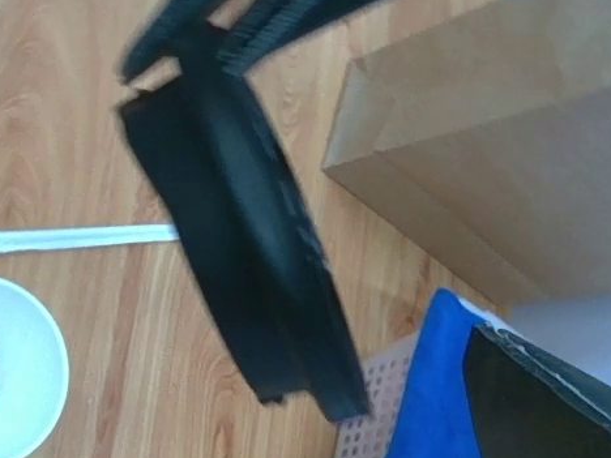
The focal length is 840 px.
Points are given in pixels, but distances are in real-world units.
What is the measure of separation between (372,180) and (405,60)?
10.1 centimetres

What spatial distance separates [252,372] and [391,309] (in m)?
0.59

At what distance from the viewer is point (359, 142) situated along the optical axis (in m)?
0.68

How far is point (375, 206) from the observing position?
73.0 cm

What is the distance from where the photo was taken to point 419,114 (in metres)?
0.65

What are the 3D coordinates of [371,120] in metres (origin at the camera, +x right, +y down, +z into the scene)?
(0.051, -0.087, 0.688)

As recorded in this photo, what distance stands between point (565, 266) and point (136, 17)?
0.42 meters

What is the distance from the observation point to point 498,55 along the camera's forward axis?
0.62m

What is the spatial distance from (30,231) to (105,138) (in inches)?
3.50

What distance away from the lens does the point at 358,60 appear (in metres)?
0.75

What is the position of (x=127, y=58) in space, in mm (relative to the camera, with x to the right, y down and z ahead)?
(-37, -35, 173)

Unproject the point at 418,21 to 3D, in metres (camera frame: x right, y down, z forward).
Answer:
(0.109, -0.204, 0.850)

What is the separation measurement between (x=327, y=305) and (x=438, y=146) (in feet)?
1.64

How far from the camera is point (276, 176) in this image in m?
0.14

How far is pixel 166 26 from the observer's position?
0.538ft

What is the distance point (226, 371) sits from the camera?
587mm

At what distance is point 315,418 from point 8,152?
0.30m

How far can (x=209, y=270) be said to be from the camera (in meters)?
0.14

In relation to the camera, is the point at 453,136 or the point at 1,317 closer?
the point at 1,317
